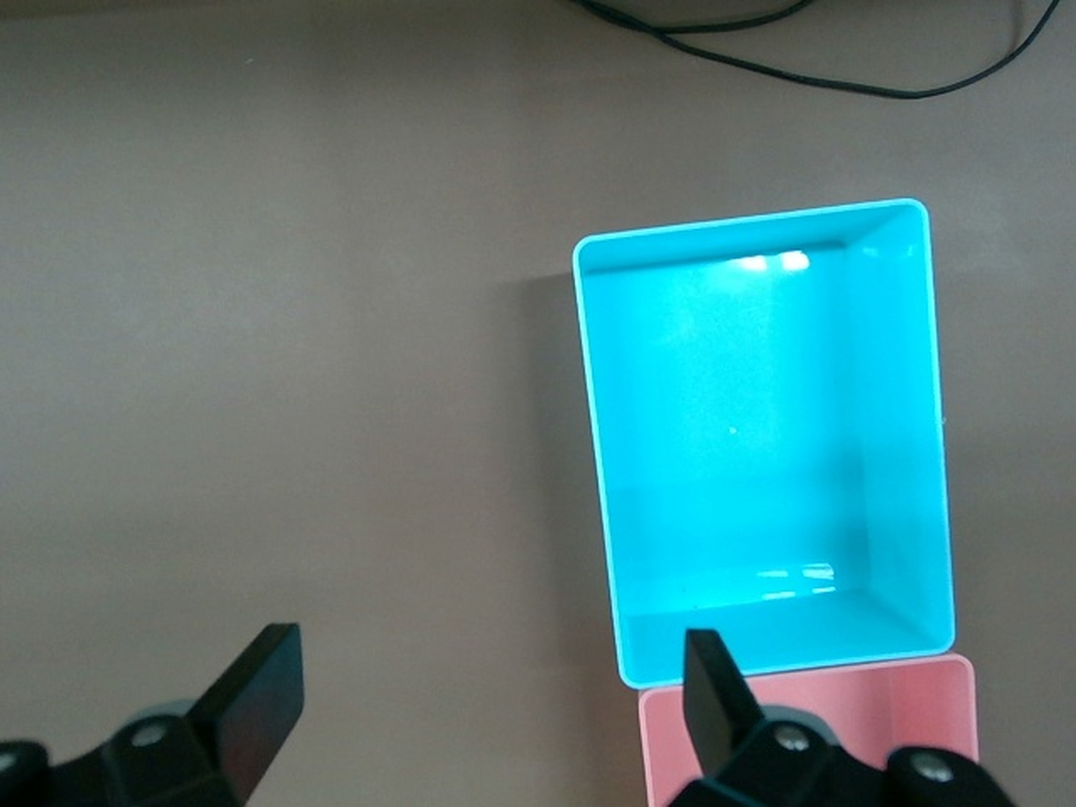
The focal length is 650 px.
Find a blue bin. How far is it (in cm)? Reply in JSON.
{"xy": [747, 227], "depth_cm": 42.6}
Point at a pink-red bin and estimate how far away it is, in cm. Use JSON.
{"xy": [866, 710], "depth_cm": 55.8}
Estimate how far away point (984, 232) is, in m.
0.532
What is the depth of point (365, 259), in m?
0.537
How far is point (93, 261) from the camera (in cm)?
53.9
